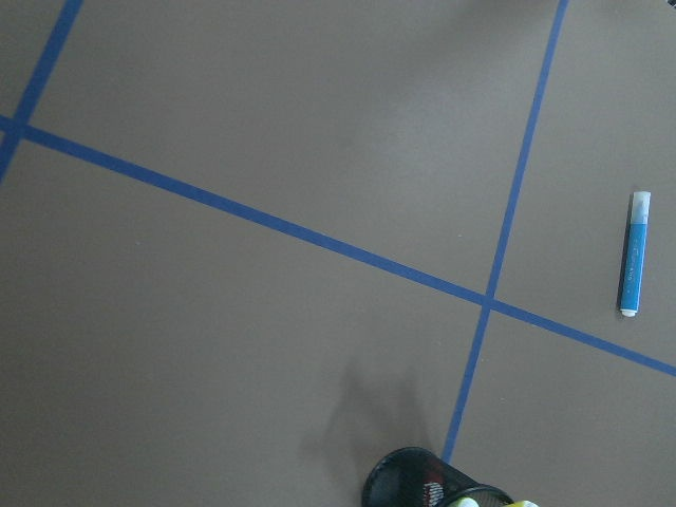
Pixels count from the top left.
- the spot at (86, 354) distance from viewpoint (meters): 0.338
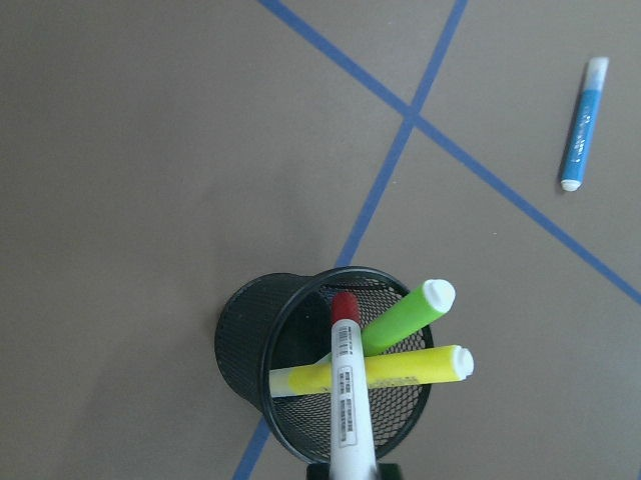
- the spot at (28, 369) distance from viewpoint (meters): 0.230
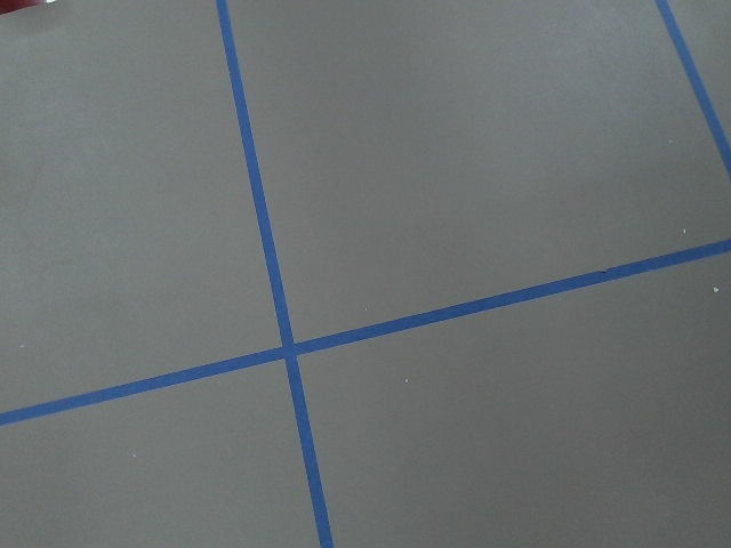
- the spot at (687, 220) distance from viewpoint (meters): 0.444
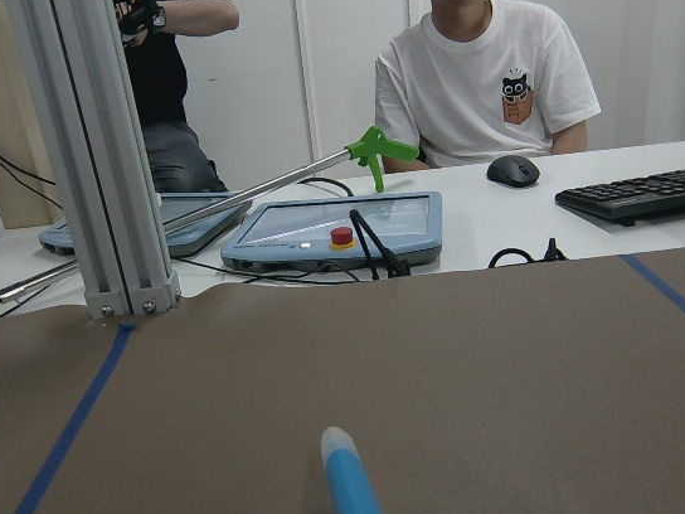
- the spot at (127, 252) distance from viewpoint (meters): 0.437
